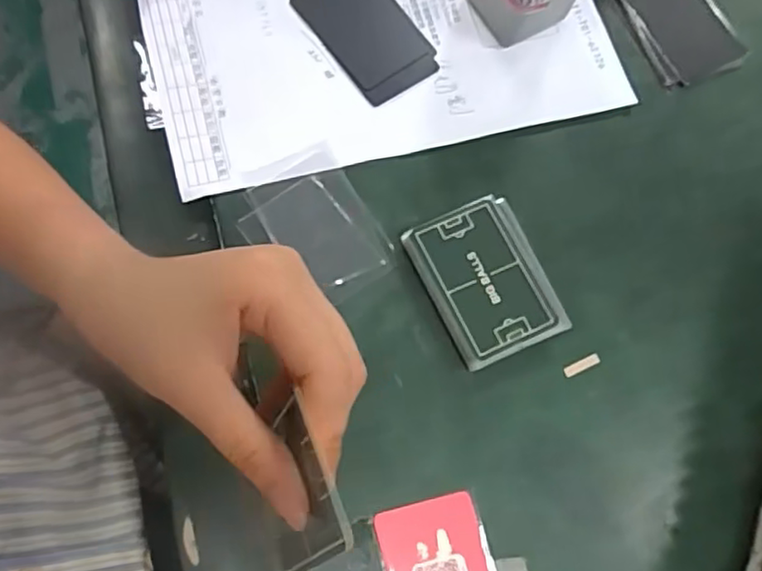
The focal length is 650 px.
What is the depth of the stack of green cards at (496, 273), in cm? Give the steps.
Edge pixels: (449, 212), (521, 349)
Actual span: about 8.9 cm
Span in pixels = sqrt((521 - 449)^2 + (349 - 212)^2) = 155 px
Depth = focal length * actual span / span in pixels = 650 * 8.9 / 155 = 37.3 cm
